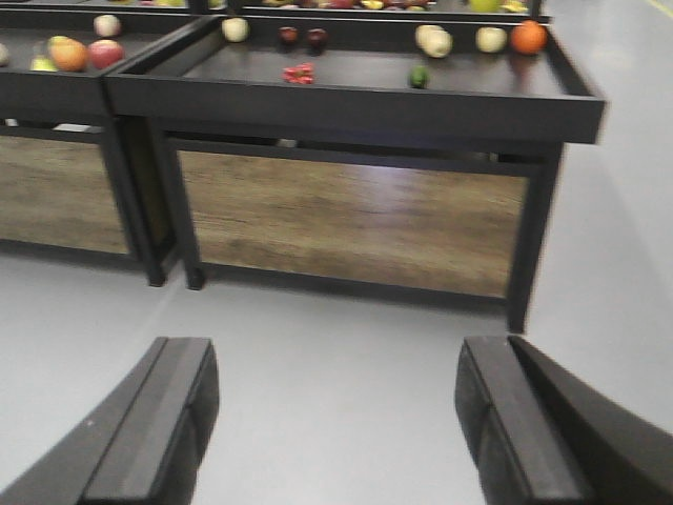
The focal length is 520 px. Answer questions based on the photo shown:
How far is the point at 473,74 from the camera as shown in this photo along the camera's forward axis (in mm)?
1453

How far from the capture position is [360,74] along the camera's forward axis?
4.817ft

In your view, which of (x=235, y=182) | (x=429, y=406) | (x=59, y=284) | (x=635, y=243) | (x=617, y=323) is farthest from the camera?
(x=635, y=243)

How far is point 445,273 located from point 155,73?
3.163ft

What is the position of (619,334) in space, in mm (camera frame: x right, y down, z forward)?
(835, 288, 1534)

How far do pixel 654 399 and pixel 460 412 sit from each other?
1501mm

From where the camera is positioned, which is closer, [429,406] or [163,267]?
[429,406]

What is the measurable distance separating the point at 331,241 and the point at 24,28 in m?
1.49

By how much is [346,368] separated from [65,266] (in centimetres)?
108.0

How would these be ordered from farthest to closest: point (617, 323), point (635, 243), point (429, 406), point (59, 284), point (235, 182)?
point (635, 243) → point (59, 284) → point (617, 323) → point (235, 182) → point (429, 406)

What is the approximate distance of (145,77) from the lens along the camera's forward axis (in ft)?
4.09

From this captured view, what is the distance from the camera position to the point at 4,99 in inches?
53.54

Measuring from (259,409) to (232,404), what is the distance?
7.0 centimetres

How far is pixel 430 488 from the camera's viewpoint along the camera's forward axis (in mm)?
1141

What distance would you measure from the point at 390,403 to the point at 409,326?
0.29 meters

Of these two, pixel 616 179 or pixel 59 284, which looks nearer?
pixel 59 284

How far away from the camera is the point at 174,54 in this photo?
1513 millimetres

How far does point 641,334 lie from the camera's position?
1.53m

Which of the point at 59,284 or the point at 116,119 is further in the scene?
the point at 59,284

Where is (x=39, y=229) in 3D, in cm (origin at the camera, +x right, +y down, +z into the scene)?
(-96.0, -2.1, 169.3)

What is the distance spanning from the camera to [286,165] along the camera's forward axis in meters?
1.38

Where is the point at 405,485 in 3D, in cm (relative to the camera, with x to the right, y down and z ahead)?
(15.4, 54.9, 114.8)

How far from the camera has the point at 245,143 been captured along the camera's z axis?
139.0cm
